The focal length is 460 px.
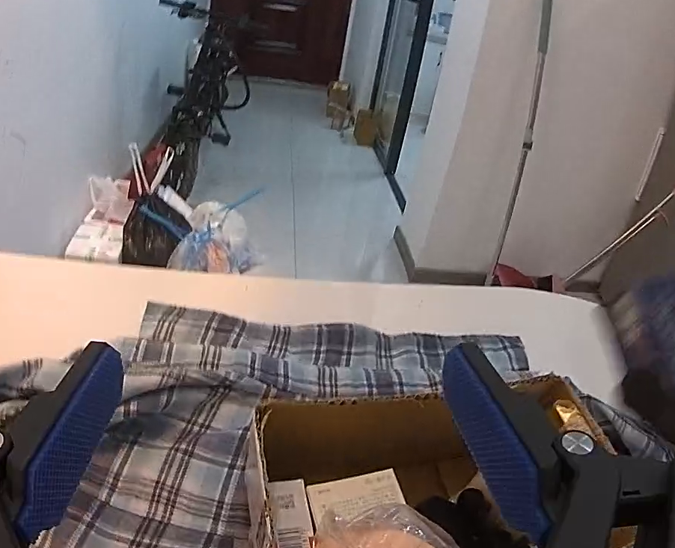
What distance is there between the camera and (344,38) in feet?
12.02

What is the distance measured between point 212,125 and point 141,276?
2404mm

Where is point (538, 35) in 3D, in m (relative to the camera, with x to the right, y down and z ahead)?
(0.683, -0.748, 1.256)

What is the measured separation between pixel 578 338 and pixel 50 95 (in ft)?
4.41

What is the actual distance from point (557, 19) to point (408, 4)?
1330mm

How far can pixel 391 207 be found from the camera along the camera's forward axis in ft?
7.60

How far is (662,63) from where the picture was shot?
4.349 ft

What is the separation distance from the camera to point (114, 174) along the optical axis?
5.729 ft

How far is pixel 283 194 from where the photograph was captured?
222.5 cm

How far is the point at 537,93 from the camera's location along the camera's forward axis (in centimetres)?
134.3

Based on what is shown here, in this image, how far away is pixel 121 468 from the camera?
0.27m

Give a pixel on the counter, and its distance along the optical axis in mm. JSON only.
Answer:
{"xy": [44, 300], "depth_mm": 375}

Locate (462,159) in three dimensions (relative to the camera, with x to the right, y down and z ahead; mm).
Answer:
(431, -379, 1499)

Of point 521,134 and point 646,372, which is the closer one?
point 646,372

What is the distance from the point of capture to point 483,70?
132.0 cm

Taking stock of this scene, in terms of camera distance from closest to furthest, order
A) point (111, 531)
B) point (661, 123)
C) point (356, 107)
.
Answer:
point (111, 531) < point (661, 123) < point (356, 107)

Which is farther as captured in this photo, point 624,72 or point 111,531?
point 624,72

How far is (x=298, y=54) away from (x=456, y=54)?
2.64 meters
